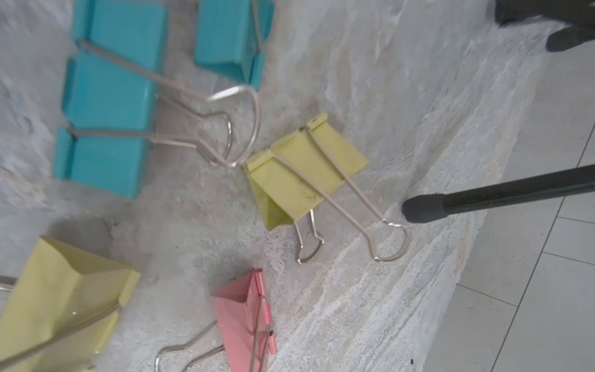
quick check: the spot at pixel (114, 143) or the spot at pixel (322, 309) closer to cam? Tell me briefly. the spot at pixel (114, 143)
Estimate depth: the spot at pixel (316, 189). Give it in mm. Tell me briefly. 127 millimeters, roughly.
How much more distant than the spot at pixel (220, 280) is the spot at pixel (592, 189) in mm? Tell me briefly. Roughly 42 millimeters farther from the camera.
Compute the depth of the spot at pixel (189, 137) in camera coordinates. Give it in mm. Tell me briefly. Roughly 112 millimeters.
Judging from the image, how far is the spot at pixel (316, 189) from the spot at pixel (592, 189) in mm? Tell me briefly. Roughly 149 millimeters in a straight line.
